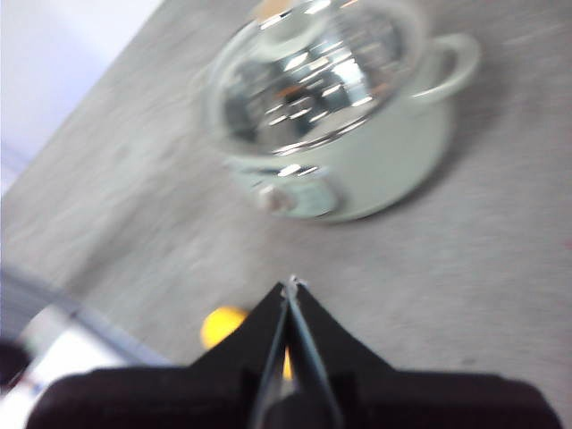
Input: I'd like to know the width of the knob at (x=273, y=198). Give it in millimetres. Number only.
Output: 37
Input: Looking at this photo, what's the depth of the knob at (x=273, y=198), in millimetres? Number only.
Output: 377
